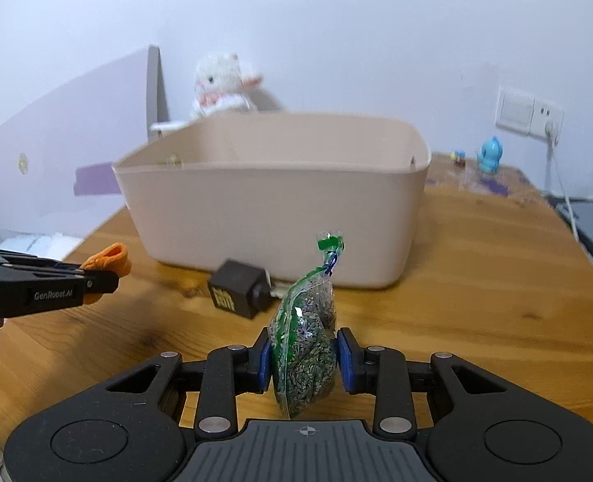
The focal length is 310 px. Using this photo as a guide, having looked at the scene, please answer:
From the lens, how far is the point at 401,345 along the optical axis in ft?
0.694

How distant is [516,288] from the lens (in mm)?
248

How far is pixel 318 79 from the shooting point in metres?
0.580

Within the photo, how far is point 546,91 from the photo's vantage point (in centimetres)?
43.1

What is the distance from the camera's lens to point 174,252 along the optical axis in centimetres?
28.4

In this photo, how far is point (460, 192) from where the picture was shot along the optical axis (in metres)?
0.426

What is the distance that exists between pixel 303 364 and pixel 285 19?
2.144 ft

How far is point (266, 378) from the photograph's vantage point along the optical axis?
0.095 metres

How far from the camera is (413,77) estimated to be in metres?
0.524

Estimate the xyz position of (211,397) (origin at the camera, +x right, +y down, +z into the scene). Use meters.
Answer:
(-0.021, 0.038, 0.066)

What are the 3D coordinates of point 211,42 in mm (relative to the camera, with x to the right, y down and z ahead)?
(-197, -457, 576)

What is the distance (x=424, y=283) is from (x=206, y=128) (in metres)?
0.337

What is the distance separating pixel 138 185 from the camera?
0.240m

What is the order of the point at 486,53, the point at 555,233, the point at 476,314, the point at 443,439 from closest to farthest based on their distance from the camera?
the point at 443,439, the point at 476,314, the point at 555,233, the point at 486,53

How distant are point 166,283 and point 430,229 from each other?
0.994ft

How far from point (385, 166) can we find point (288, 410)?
1.061 ft

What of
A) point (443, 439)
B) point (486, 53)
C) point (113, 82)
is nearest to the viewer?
point (443, 439)

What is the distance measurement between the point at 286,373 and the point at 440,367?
5.5 cm

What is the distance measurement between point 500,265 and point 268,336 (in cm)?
28.3

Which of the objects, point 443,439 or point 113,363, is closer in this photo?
point 443,439

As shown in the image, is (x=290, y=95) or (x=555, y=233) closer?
(x=555, y=233)

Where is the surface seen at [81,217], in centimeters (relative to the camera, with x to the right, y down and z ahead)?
(-70.8, -9.1, 83.1)

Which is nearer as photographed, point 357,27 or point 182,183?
point 182,183
